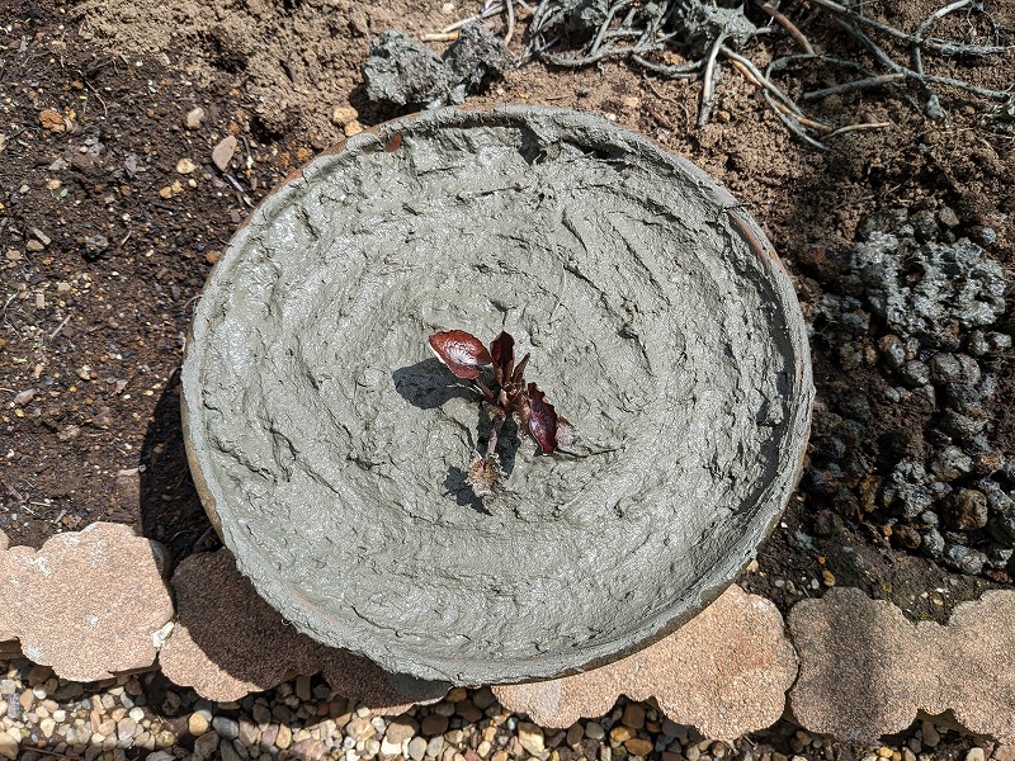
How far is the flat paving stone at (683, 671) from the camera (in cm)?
44.1
